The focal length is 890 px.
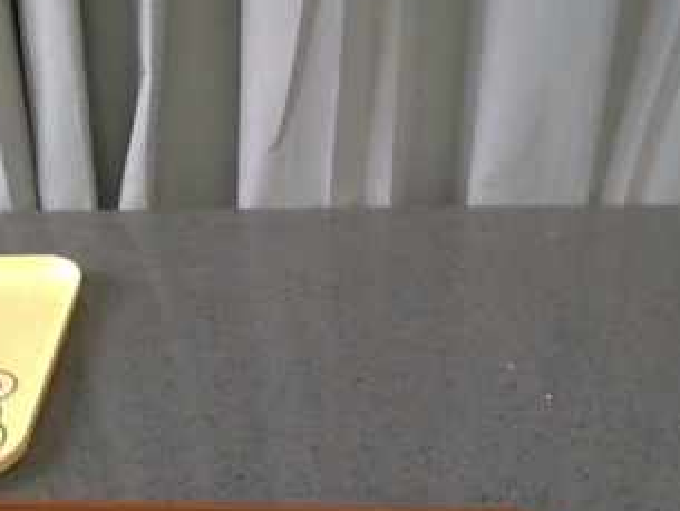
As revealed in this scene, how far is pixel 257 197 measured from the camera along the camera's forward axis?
70.9cm

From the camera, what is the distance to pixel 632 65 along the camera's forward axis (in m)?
0.668

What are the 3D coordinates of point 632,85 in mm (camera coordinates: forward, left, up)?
(676, -213, 123)

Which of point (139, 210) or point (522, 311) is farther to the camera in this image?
point (139, 210)

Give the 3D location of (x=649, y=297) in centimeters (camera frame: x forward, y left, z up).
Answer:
(61.3, -20.9, -3.0)

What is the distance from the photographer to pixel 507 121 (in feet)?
2.248

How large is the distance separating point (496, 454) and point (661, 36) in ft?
1.138

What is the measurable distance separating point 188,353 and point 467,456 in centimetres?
18.3

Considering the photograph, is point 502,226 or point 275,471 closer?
point 275,471

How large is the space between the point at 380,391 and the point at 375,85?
0.262 m

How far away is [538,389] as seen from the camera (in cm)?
51.9

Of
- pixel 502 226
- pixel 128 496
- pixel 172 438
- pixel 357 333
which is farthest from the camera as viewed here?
pixel 502 226

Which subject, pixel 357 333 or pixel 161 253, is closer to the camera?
pixel 357 333

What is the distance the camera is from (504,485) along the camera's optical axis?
449 millimetres

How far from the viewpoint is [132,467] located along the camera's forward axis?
1.479 feet

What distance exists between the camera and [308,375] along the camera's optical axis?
526 mm

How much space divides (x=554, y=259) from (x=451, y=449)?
0.233 meters

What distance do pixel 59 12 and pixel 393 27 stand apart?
23.7 centimetres

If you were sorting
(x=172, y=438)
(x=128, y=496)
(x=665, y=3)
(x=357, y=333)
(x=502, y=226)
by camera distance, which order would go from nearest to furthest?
(x=128, y=496) < (x=172, y=438) < (x=357, y=333) < (x=665, y=3) < (x=502, y=226)

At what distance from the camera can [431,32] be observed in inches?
26.33

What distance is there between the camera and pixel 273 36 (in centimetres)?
63.7

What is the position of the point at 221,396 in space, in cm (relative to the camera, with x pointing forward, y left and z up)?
(50.6, 6.9, -8.1)

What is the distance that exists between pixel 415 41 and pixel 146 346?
11.83 inches
